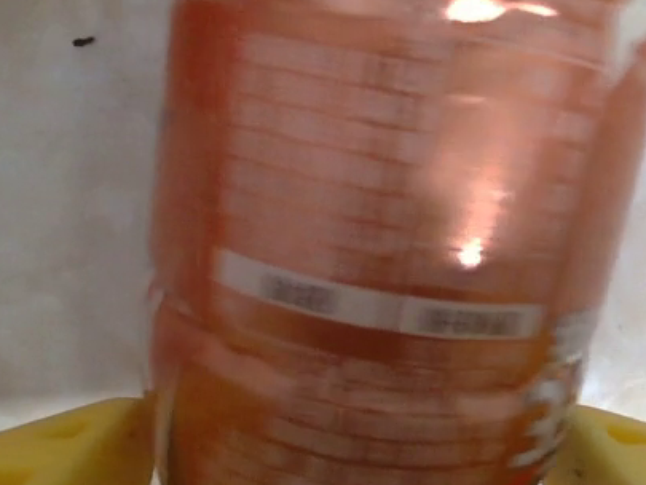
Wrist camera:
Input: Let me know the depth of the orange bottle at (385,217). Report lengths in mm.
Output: From where the picture was taken, the orange bottle at (385,217) is about 62 mm away.
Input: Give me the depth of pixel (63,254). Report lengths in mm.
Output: In this image, the depth of pixel (63,254) is roughly 113 mm.
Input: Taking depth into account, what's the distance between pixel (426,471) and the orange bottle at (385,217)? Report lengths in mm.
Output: A string stretched from pixel (426,471) to the orange bottle at (385,217) would measure 30 mm.
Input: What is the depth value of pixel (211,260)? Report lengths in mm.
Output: Pixel (211,260) sits 68 mm from the camera.
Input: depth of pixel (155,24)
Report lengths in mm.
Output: The camera sees pixel (155,24) at a depth of 106 mm.
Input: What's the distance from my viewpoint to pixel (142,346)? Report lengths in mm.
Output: In camera coordinates, pixel (142,346) has a depth of 116 mm.
